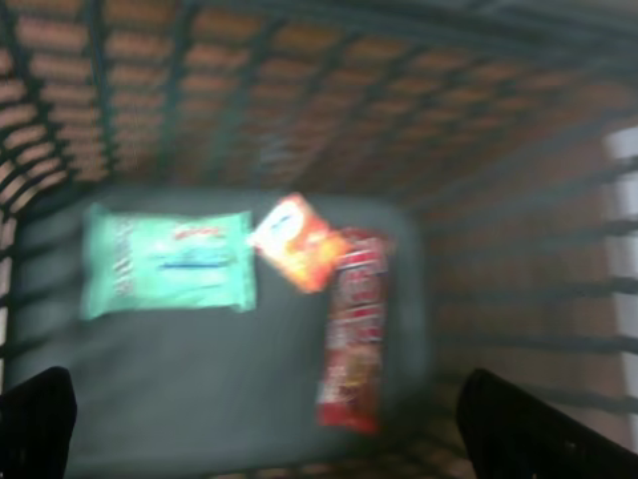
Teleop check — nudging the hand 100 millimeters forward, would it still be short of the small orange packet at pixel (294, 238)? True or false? true
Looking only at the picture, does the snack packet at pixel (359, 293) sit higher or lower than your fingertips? higher
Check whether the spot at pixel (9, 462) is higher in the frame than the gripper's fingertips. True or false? false
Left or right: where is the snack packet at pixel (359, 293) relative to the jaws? right
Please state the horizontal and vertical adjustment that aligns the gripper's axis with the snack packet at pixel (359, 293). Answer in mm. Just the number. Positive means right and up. [86, -143]
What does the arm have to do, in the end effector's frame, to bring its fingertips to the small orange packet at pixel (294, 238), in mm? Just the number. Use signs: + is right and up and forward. [26, -91, 264]
